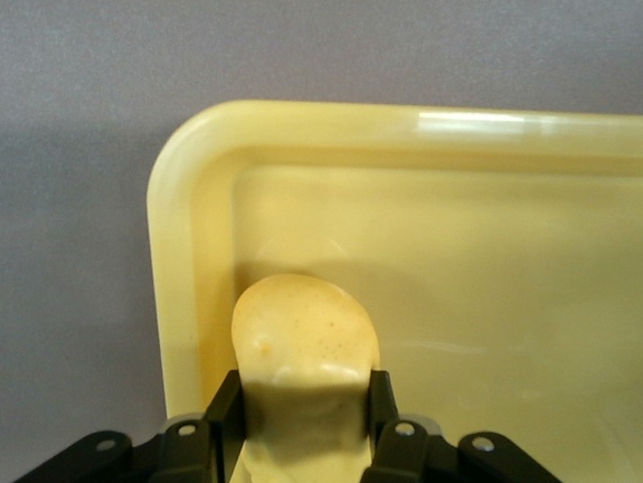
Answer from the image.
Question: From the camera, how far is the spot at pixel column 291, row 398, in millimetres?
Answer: 143 mm

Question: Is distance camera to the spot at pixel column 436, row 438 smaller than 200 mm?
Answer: yes

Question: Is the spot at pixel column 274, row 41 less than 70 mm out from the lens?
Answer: no

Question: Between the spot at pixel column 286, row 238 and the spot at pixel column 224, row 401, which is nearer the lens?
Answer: the spot at pixel column 224, row 401

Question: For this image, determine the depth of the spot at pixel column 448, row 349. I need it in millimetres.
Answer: 205 mm

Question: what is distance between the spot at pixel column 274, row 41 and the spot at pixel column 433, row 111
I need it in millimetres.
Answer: 67 mm

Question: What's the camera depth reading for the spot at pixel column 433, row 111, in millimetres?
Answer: 151 mm

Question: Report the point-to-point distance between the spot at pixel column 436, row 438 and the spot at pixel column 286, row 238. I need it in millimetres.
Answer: 101 mm

